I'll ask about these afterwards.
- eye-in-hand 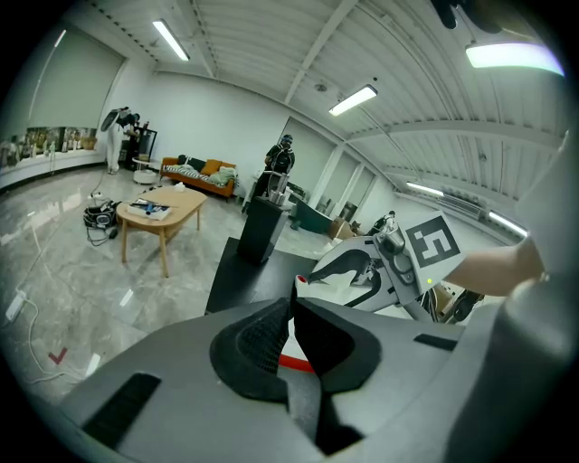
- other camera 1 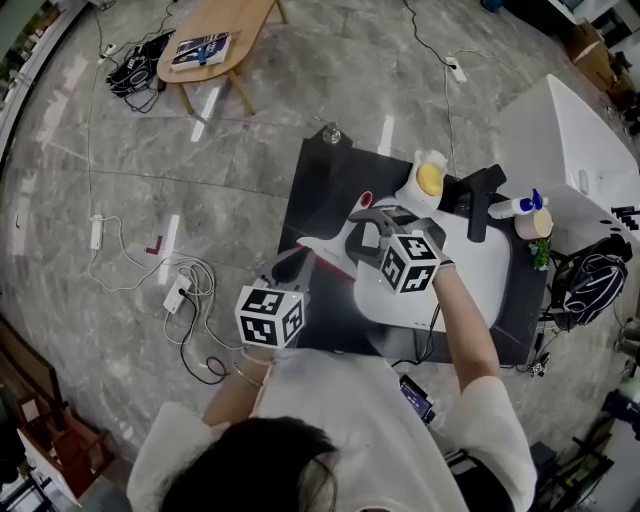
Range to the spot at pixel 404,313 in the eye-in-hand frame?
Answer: Close to 34.6 centimetres.
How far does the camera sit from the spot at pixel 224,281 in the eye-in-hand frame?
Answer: Around 20.9 centimetres.
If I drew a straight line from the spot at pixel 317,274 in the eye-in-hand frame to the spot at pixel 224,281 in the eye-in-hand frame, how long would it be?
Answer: Roughly 15.2 centimetres in a straight line.
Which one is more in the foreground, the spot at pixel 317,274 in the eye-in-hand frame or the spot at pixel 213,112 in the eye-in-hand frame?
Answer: The closer one is the spot at pixel 317,274 in the eye-in-hand frame.
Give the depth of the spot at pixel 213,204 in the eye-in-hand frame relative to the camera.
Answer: It's about 243.5 centimetres away.
